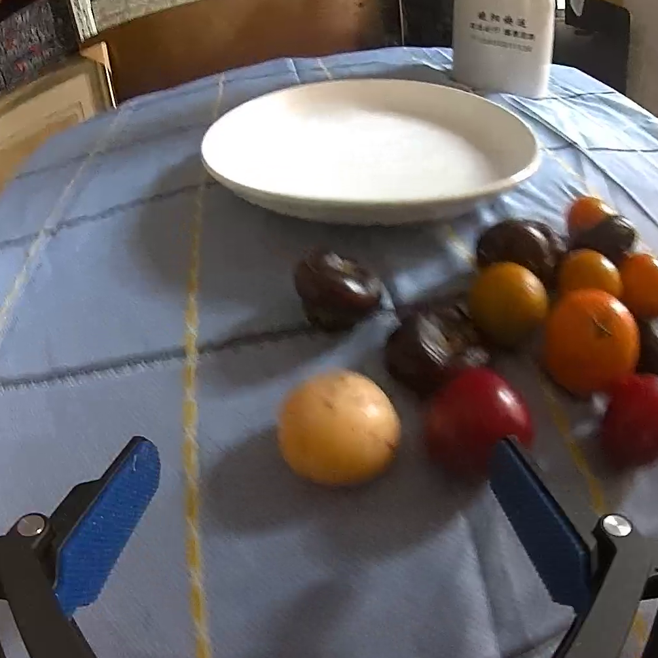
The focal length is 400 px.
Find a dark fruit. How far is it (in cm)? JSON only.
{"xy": [341, 292], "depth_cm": 17.3}
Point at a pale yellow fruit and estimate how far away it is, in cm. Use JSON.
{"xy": [337, 422], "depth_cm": 12.9}
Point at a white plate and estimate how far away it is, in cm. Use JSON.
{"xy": [355, 150], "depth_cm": 30.5}
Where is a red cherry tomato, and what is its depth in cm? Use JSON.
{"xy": [476, 410], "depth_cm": 12.3}
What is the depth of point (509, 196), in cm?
25.8
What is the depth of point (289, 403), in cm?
13.9
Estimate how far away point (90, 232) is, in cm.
28.1
